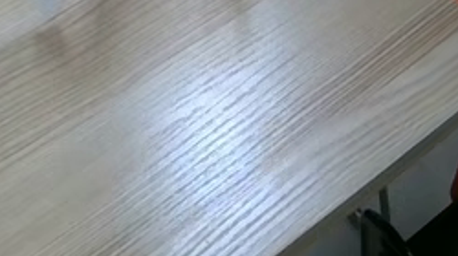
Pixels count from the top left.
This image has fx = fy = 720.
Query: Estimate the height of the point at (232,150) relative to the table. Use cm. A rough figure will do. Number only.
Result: 0
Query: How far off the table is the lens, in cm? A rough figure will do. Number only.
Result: 28
